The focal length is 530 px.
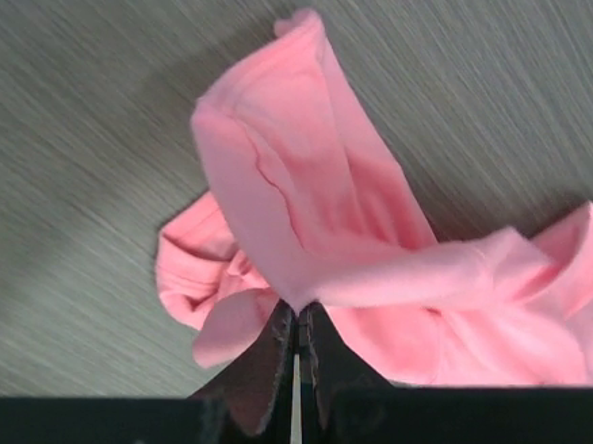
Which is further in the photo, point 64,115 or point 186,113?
point 186,113

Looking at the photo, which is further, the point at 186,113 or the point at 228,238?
the point at 228,238

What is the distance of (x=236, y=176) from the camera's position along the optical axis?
0.938 feet

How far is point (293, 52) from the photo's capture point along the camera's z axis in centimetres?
29.4

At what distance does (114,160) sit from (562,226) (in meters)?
0.328

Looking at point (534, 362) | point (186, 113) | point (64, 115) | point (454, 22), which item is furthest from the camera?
point (534, 362)

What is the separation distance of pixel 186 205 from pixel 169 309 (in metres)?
0.061

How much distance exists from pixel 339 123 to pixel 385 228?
7.3cm

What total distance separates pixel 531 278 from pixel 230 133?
25.0 centimetres

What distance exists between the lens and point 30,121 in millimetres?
271

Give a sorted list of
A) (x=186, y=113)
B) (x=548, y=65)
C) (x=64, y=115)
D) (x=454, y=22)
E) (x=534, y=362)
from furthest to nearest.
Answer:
(x=534, y=362), (x=548, y=65), (x=454, y=22), (x=186, y=113), (x=64, y=115)

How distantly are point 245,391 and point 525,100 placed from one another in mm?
356

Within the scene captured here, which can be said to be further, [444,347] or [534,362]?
[534,362]

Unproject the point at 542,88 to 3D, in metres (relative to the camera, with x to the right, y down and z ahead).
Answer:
(0.175, -0.095, 0.376)

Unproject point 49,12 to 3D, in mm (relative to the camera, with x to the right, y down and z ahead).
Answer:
(-119, -101, 263)

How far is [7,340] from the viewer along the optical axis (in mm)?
291

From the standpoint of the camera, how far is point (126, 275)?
30.5cm

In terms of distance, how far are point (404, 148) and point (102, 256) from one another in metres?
0.198

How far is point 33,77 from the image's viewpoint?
267 mm

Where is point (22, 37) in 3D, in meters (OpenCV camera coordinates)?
(-0.132, -0.089, 0.262)

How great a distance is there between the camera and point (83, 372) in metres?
0.309

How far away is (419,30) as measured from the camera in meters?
0.333

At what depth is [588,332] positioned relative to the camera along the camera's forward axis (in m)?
0.446
